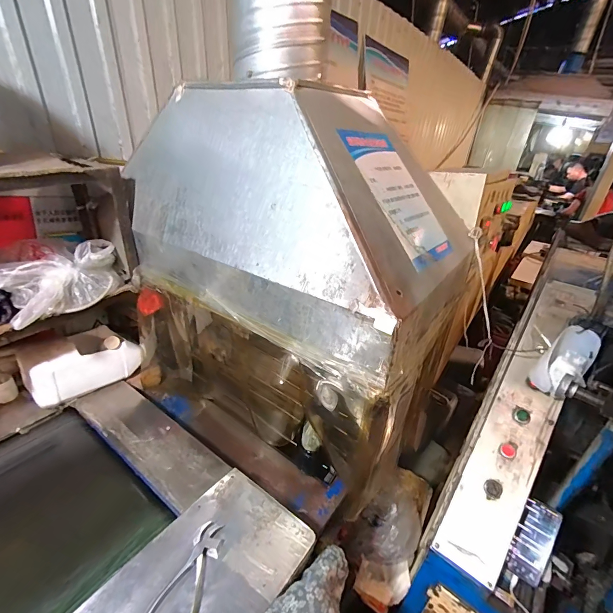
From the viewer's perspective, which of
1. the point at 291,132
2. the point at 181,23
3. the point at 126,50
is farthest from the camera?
the point at 181,23

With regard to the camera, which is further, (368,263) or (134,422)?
(134,422)

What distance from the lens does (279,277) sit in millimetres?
590

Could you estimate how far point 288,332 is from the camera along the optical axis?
636 millimetres

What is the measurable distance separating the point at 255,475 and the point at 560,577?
693 millimetres

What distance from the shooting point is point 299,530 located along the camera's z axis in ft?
1.99

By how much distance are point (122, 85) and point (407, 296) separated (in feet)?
3.31

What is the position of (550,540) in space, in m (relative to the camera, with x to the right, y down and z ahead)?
(0.518, 0.497, 0.695)

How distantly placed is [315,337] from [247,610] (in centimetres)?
43.4

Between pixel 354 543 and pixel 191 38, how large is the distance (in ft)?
5.51

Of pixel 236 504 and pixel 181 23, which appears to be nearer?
pixel 236 504

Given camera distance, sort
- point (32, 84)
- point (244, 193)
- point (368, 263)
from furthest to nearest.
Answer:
point (32, 84)
point (244, 193)
point (368, 263)

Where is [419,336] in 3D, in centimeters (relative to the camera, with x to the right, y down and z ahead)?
(21.0, 5.5, 61.0)

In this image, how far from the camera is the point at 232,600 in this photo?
0.51 meters

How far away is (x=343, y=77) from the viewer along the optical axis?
63.63 inches

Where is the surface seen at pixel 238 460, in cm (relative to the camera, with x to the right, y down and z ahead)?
(-17.1, 38.5, 81.9)

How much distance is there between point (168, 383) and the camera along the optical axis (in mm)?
1026

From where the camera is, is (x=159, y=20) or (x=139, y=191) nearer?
(x=139, y=191)

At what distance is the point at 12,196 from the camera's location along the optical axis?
0.77 m

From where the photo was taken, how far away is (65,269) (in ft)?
2.44

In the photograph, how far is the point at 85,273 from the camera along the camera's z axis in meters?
0.76

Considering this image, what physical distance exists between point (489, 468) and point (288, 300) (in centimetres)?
60.6

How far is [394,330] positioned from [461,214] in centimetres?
50.0
